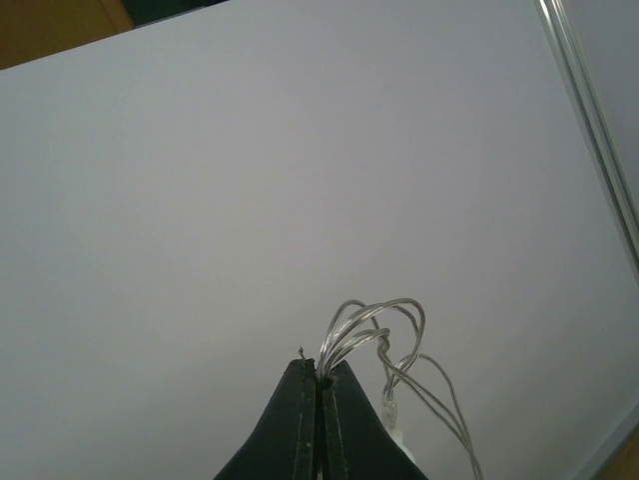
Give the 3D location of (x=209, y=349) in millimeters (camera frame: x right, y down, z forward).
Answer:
(-132, 127, 474)

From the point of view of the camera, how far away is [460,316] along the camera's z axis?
2.035 feet

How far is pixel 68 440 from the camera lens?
16.41 inches

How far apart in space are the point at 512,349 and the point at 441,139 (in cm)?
37.3

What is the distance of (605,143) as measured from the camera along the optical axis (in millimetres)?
733

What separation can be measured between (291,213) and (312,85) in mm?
176

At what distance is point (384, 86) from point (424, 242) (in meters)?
0.237

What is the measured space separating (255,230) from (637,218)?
2.427 feet

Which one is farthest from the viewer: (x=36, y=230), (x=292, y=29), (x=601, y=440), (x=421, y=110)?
(x=601, y=440)

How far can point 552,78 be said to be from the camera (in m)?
0.701

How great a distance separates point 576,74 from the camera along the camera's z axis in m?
0.716

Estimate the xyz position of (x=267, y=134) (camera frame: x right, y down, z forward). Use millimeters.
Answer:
(-65, -141, 504)

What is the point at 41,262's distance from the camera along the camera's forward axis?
409mm

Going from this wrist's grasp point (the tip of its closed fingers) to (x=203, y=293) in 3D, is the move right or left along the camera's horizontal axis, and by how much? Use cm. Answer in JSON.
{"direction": "left", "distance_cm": 13.9}

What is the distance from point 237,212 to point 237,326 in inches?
5.57

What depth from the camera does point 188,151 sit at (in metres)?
0.467

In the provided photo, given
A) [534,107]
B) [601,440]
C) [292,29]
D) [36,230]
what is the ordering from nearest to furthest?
[36,230]
[292,29]
[534,107]
[601,440]

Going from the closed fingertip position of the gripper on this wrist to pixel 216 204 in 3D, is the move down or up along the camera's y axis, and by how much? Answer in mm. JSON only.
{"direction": "up", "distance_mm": 83}

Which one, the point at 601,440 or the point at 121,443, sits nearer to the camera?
the point at 121,443

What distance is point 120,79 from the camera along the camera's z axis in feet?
1.444

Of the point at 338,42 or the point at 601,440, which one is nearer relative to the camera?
the point at 338,42

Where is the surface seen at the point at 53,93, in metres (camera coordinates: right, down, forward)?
(-0.284, -0.162, 0.416)

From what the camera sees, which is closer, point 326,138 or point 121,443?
point 121,443

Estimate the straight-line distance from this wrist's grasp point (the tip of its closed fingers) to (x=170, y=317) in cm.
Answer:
40.5

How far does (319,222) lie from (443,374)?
0.305 metres

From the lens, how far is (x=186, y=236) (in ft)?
1.527

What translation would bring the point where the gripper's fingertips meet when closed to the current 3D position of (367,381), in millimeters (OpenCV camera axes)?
(70, 159, 457)
